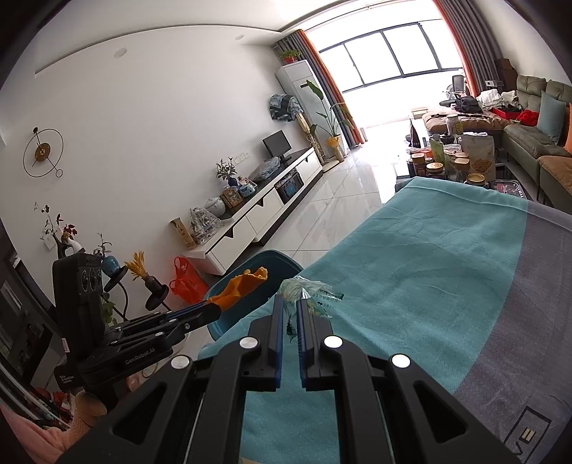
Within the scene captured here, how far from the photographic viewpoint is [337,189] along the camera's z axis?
226.8 centimetres

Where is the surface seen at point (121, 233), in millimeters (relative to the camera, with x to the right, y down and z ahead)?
(-1253, -109, 1312)

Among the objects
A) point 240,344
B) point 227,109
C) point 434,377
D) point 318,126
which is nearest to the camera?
point 240,344

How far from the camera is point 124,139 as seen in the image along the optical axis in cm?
126.3

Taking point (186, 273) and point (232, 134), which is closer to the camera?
point (186, 273)

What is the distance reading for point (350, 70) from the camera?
3.379 meters

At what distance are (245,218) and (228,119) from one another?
1.222 metres

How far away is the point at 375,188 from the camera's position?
193.9cm

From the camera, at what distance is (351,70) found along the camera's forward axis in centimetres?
338.7

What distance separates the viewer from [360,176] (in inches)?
90.04

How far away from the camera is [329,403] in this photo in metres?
0.135

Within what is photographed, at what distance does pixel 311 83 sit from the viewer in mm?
2455

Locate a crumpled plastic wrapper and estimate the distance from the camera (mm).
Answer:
(307, 291), 145 mm

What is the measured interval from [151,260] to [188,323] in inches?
64.82

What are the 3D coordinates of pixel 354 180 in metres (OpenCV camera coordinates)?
(0.732, -0.742, 2.269)

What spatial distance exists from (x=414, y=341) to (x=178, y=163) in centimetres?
202.5

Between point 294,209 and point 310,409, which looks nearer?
point 310,409

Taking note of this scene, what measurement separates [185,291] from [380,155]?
2765 millimetres
